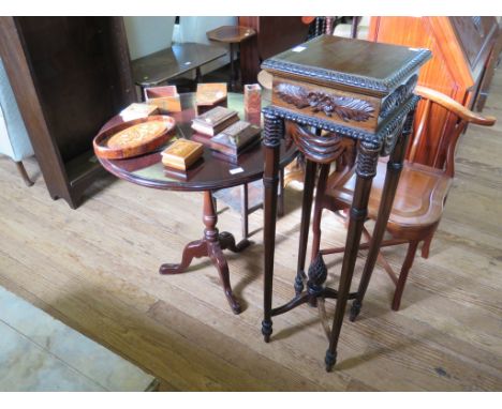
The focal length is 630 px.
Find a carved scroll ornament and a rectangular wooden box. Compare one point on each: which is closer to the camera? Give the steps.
Carved scroll ornament: at (325, 103), depth: about 160.2 cm
Rectangular wooden box: at (181, 154), depth: about 200.1 cm
Comparison: 160.2 < 200.1
Closer to the camera: carved scroll ornament
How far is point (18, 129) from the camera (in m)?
2.971
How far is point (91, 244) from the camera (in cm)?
277.5
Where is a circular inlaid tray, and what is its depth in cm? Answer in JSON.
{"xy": [134, 137], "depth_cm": 214.2}
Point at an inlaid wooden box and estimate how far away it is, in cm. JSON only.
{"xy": [163, 99], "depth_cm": 237.7}
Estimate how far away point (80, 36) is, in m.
3.024
